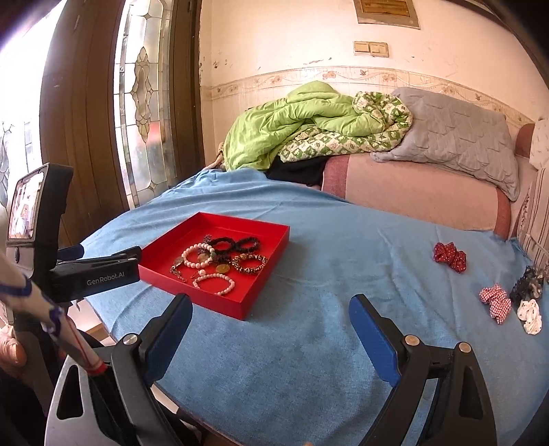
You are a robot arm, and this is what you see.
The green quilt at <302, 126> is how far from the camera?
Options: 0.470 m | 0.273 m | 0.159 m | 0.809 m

0.809 m

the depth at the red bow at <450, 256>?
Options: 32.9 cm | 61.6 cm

32.9 cm

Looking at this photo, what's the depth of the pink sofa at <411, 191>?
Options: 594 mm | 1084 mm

594 mm

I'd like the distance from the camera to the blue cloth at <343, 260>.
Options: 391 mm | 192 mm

391 mm

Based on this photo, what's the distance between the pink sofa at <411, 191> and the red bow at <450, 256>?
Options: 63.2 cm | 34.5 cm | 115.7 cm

34.5 cm

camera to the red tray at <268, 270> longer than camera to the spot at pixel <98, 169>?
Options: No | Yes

No

